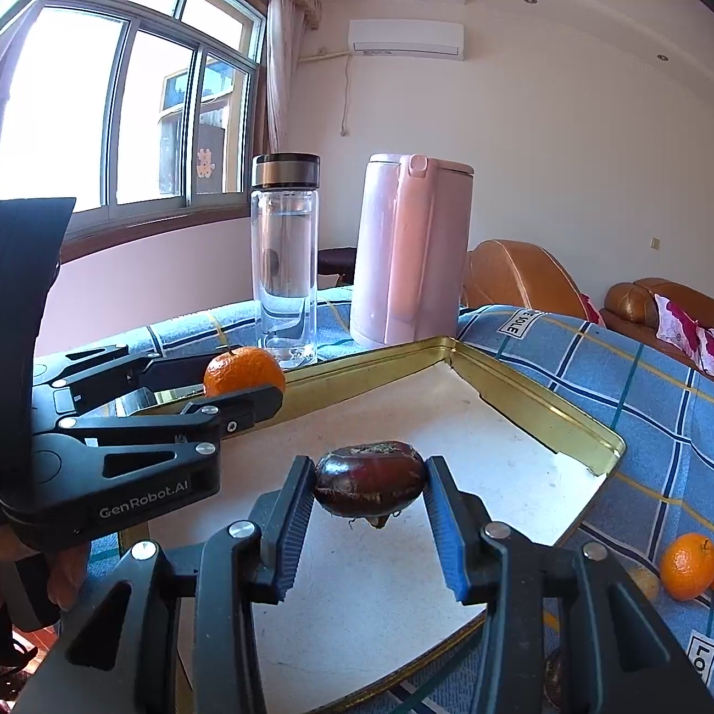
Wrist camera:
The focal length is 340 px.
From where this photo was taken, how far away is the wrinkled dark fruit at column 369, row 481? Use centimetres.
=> ~10.2 centimetres.
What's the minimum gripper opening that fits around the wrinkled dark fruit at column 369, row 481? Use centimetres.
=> ~3.6 centimetres.
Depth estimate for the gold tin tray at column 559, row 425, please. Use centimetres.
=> ~22.8 centimetres.
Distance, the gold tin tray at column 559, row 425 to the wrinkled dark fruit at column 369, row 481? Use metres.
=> ~0.194 metres.
